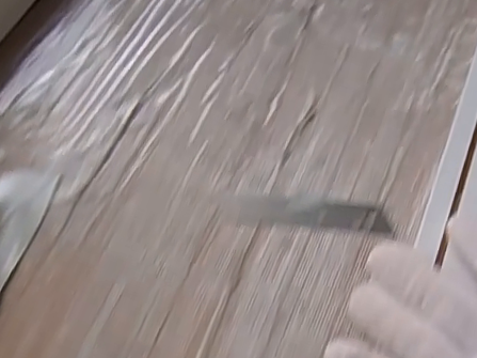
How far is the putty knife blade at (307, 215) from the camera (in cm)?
36.5
